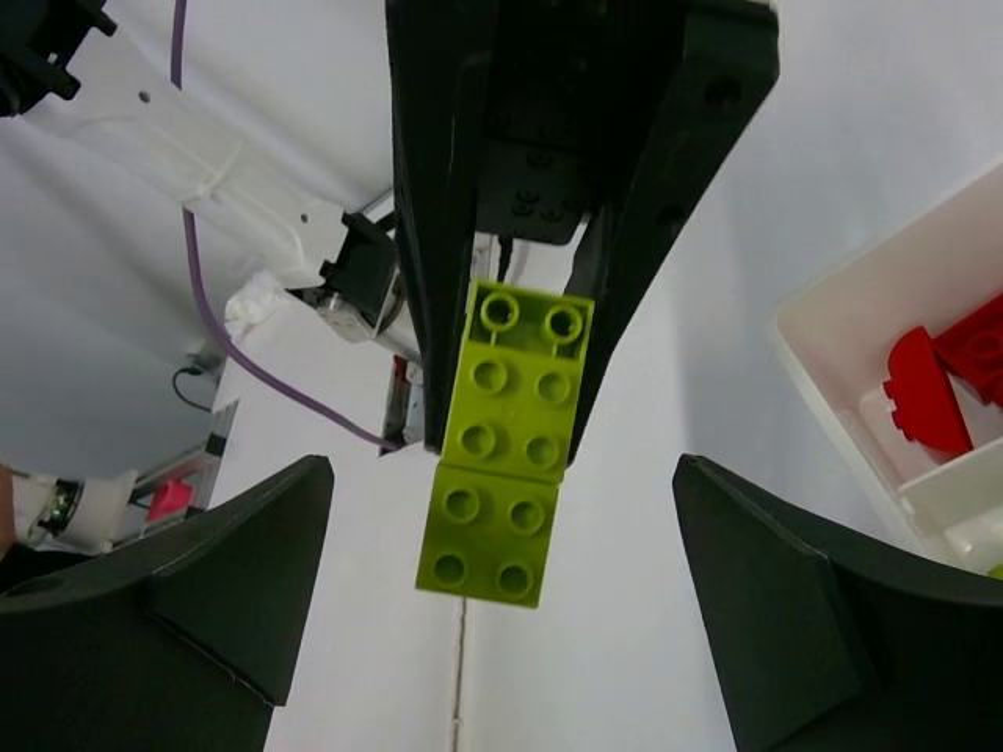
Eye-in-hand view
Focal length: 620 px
<question>After rotating the image 360 degrees, is the red plastic brick located at (928, 414) on the right or left of the long yellow-green plastic brick located at (524, 348)?</question>
<answer>Right</answer>
<question>Drawing a vertical line through the long yellow-green plastic brick located at (524, 348), how many of the red plastic brick located at (928, 414) and the long yellow-green plastic brick located at (524, 348) lie strictly to its left in the picture: none or one?</question>
<answer>None</answer>
<question>If a point cloud filter discards everything beyond a cutoff distance, which of the long yellow-green plastic brick located at (524, 348) or the red plastic brick located at (928, 414) could survive while the other is cut?</question>
<answer>The long yellow-green plastic brick</answer>
